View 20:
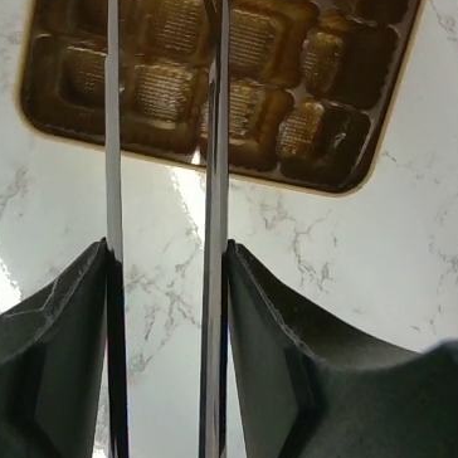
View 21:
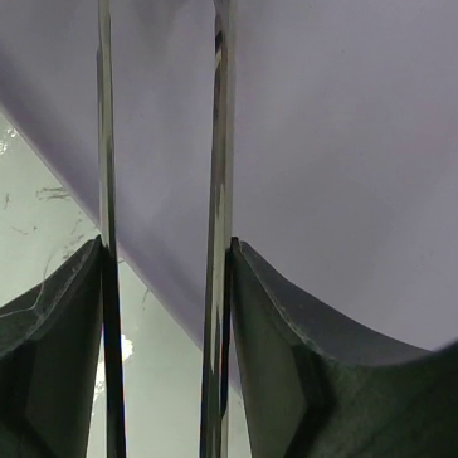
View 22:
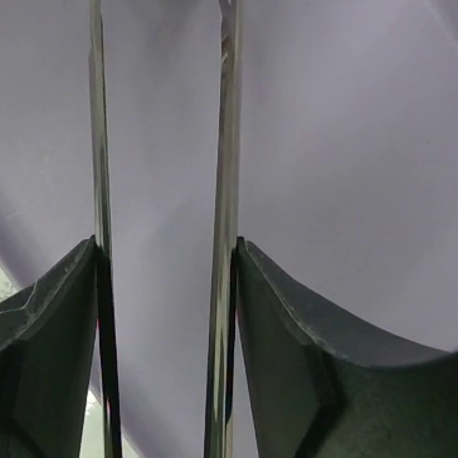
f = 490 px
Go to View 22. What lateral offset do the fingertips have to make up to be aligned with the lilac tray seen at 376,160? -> 0.091m to the right
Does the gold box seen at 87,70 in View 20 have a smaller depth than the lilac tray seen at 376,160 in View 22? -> nope
